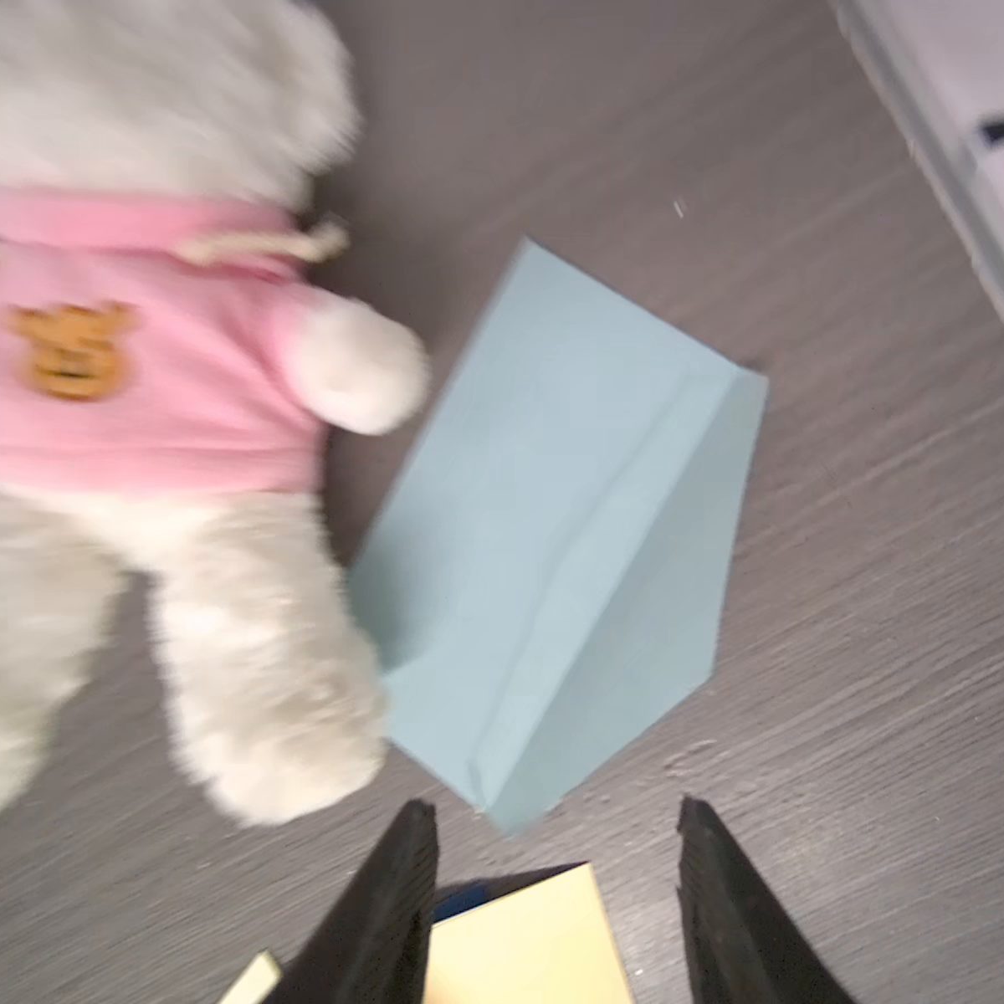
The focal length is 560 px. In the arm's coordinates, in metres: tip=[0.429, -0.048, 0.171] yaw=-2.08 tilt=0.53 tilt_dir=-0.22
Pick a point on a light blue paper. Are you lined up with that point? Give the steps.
Light blue paper: at (543, 566)
Spot straight below the gripper: (627, 647)
Offset right in the image ≈ -0.036 m
Offset up in the image ≈ 0.032 m
Image right, in the arm's axes = (cos(yaw), sin(yaw)) = (cos(-2.08), sin(-2.08)) = (-0.487, -0.873)
Image up, in the arm's axes = (-sin(yaw), cos(yaw)) = (0.873, -0.487)
Move = offset right × image right + offset up × image up = -0.036 × (-0.487, -0.873) + 0.032 × (0.873, -0.487) = (0.045, 0.016) m
Goal = tip + move = (0.429, -0.048) + (0.045, 0.016) = (0.474, -0.032) m
Length of the move = √(0.045² + 0.016²) = 0.048 m
Lined up (within 0.02 m)? 0.048 ≥ 0.02, so no
